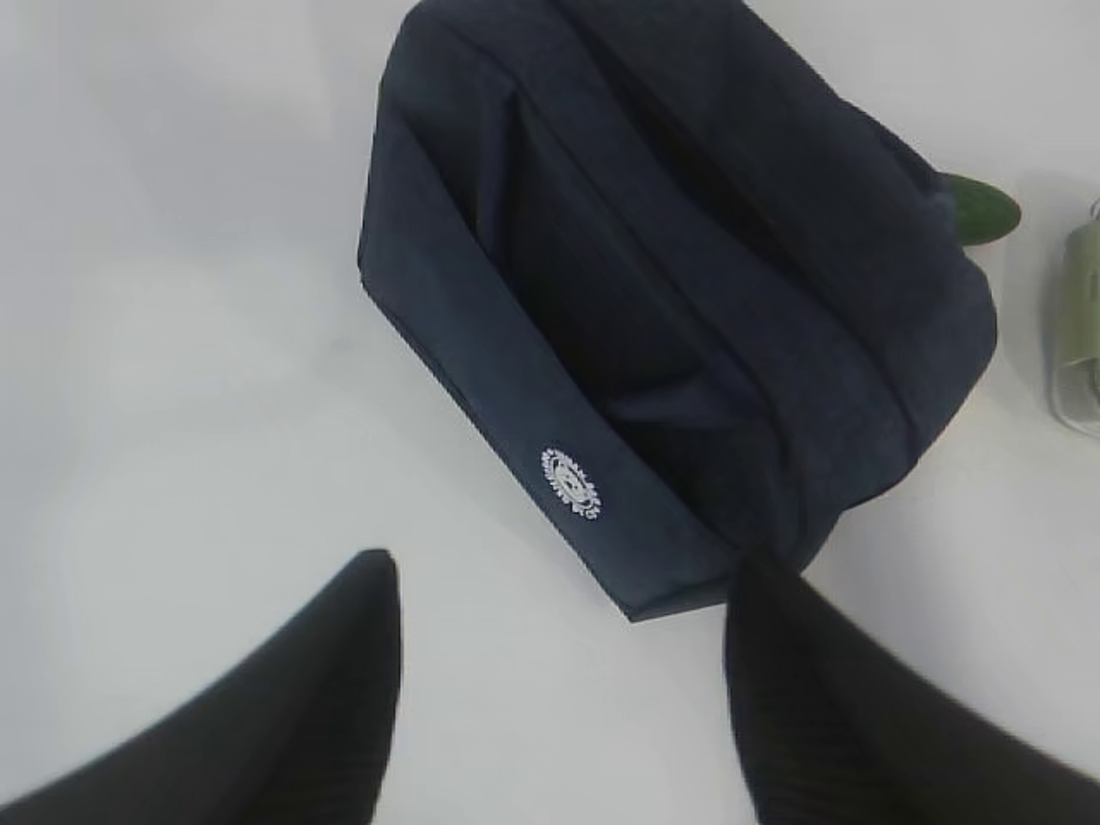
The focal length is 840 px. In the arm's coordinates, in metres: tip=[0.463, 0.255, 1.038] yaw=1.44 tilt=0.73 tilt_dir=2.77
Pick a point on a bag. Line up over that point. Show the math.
Bag: at (688, 293)
Spot straight below the gripper: (426, 653)
Gap right in the picture ≈ 0.051 m
Gap up in the picture ≈ 0.090 m
Picture right, in the arm's axes = (cos(yaw), sin(yaw)) = (cos(1.44), sin(1.44)) = (0.130, 0.991)
Picture up, in the arm's axes = (-sin(yaw), cos(yaw)) = (-0.991, 0.130)
Move = gap right * picture right + gap up * picture up = 0.051 * (0.130, 0.991) + 0.090 * (-0.991, 0.130) = (-0.083, 0.062) m
Goal = tip + move = (0.463, 0.255) + (-0.083, 0.062) = (0.380, 0.317) m
Length of the move = sqrt((-0.083)^2 + 0.062^2) = 0.104 m
Lined up to begin with (within 0.02 m)? 0.104 >= 0.02, so no
